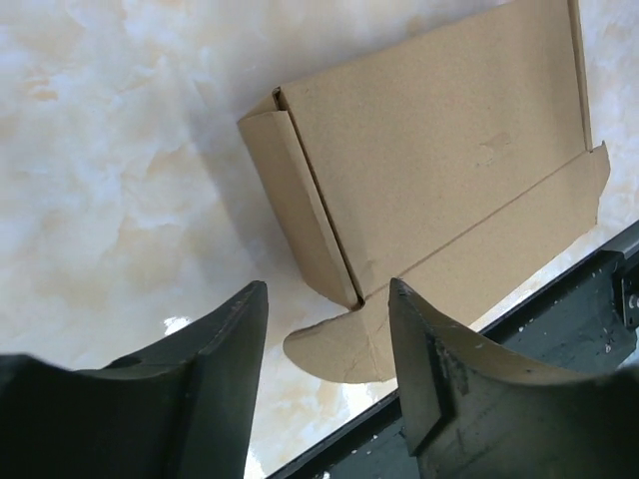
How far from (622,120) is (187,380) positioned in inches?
16.12

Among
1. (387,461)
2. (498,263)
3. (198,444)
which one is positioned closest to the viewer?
(198,444)

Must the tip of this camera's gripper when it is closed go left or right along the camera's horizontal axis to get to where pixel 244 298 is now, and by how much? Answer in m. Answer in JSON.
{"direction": "left", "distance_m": 0.026}

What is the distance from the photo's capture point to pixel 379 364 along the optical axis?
7.05 inches

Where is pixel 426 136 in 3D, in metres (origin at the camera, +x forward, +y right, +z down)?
(0.168, 0.044, -0.045)

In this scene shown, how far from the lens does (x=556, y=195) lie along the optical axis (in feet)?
0.718

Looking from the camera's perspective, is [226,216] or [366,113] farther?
[226,216]

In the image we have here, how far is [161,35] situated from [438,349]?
0.163 metres

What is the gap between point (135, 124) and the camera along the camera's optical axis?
0.162 m

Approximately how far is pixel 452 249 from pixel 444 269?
0.010m

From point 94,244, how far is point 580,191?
26.0cm

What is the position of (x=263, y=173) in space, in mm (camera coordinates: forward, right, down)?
(182, -29, -31)

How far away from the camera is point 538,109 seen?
20.1 centimetres

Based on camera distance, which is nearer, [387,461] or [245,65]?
[245,65]

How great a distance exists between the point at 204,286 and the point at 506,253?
0.156m

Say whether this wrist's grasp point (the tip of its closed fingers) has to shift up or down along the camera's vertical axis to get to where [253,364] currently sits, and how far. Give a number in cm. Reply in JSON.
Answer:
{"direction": "down", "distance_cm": 2.0}

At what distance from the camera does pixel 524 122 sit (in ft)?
0.648

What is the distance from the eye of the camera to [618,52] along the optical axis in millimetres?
317

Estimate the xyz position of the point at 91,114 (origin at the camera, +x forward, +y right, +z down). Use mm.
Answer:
(154, -93, -50)

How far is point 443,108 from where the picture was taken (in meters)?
0.171

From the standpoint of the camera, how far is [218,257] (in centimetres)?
18.7

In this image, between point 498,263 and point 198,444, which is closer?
point 198,444

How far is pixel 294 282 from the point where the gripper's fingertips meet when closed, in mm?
61

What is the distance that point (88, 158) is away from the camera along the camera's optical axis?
0.156 m

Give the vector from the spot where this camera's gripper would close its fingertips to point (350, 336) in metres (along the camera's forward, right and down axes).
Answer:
(0.020, 0.010, 0.023)

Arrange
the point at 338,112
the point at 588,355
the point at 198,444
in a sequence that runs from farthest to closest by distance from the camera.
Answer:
the point at 588,355 > the point at 338,112 > the point at 198,444

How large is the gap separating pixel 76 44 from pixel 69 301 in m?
0.102
